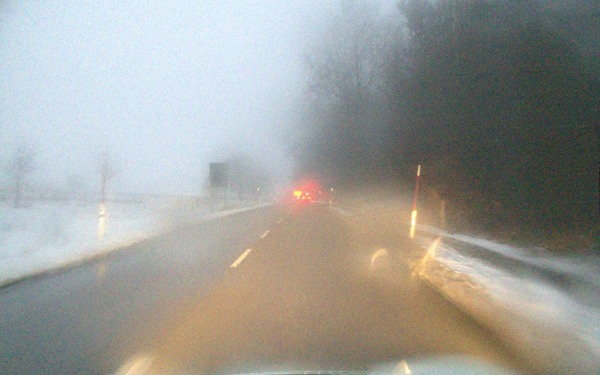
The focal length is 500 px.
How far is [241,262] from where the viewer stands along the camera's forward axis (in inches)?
414

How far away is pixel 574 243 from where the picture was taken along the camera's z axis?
13.6 m

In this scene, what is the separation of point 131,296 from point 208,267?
2.70 m

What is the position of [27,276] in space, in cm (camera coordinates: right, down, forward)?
(-478, 151, 870)

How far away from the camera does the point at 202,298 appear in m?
6.93

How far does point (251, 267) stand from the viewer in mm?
9884

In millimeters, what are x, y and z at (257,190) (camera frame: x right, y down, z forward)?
(-6004, 688, 63476)

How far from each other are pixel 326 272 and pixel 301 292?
76.8 inches

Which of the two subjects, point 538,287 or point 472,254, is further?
point 472,254

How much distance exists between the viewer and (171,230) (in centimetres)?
1794

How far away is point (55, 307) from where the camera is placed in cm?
654

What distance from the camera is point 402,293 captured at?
7.57m

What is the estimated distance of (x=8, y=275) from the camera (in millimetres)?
8648

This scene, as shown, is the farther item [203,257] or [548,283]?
[203,257]

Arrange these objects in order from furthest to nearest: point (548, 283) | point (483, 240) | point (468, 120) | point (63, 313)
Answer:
point (483, 240) → point (468, 120) → point (548, 283) → point (63, 313)

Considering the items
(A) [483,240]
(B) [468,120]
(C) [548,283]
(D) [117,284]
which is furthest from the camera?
(A) [483,240]

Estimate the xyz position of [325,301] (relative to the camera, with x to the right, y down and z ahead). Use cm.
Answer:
(28, 155, 699)

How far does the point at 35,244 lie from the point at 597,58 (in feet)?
49.2

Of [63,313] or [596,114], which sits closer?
[63,313]

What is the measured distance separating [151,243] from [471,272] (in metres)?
9.20

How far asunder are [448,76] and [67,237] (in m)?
20.4

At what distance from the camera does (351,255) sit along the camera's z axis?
472 inches

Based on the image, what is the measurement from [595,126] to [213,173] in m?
32.3
